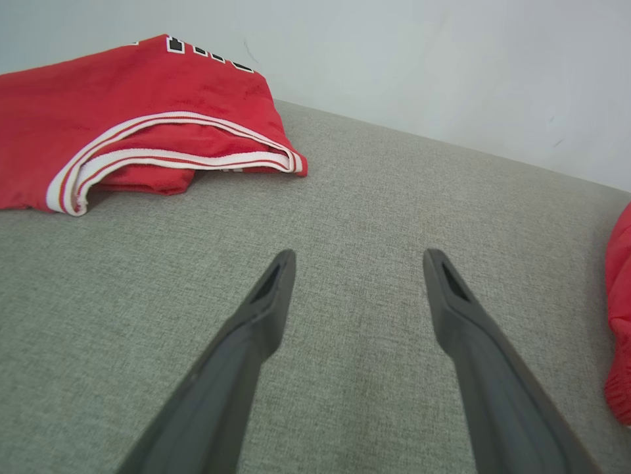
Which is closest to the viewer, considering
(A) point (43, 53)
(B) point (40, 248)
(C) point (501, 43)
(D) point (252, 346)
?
(D) point (252, 346)

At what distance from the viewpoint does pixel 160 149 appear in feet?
0.768

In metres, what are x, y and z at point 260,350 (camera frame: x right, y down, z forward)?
(-0.013, 0.028, 0.083)

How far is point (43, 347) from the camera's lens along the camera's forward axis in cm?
15.4

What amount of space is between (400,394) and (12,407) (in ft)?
0.525

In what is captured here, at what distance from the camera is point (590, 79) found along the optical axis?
0.436 m

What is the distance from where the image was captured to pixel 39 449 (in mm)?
127

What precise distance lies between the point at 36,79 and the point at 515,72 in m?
0.569

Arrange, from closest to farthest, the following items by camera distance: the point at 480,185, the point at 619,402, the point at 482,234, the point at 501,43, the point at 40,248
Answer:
the point at 619,402
the point at 40,248
the point at 482,234
the point at 480,185
the point at 501,43

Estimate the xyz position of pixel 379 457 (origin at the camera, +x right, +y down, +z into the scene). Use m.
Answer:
(0.026, 0.091, 0.133)

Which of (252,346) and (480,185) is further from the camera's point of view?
(480,185)

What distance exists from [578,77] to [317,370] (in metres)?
0.580

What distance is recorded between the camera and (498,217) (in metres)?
0.247

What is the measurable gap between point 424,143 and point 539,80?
27.9 cm

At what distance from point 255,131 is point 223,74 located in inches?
2.47

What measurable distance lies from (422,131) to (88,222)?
500mm

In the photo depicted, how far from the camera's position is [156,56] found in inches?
10.12

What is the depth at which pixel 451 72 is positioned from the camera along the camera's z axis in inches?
19.03

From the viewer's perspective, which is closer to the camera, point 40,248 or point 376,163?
point 40,248

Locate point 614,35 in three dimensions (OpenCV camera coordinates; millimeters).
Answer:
(430, -292, 396)

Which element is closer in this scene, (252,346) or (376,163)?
(252,346)

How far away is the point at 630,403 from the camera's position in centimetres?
13.6

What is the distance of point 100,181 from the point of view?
0.217 meters
